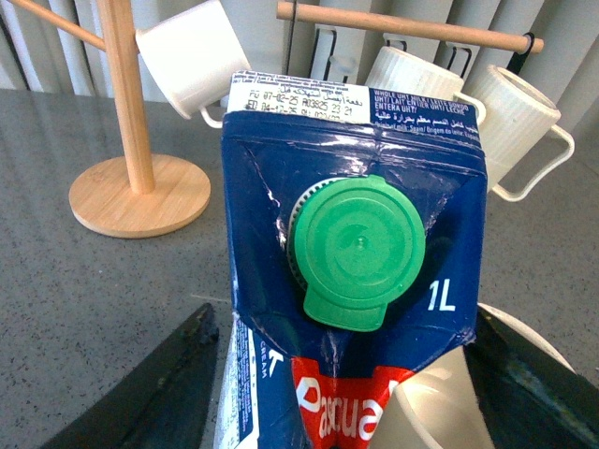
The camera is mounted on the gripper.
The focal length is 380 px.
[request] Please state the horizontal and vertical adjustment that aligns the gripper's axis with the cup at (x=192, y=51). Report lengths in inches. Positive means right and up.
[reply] (-3.4, 1.9)
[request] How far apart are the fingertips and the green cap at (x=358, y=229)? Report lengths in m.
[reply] 0.032
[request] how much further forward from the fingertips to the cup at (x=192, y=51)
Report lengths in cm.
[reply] 21.7
